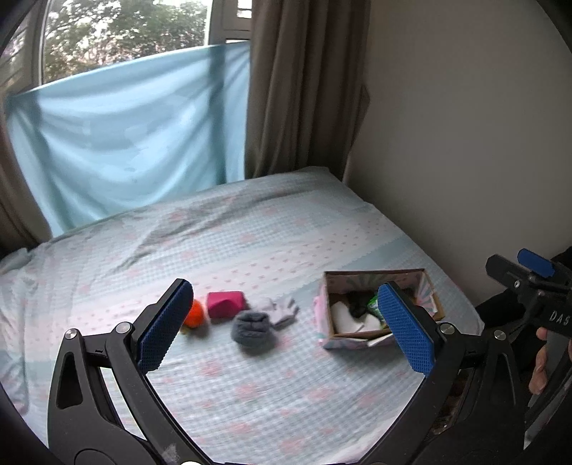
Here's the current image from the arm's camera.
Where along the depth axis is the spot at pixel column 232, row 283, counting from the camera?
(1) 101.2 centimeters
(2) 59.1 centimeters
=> (2) 59.1 centimeters
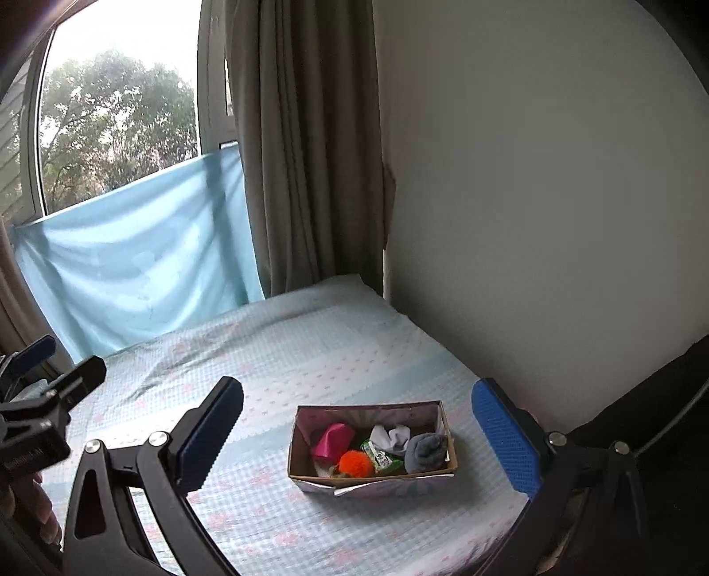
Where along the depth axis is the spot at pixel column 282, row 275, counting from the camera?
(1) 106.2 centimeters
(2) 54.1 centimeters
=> (1) 106.2 centimeters
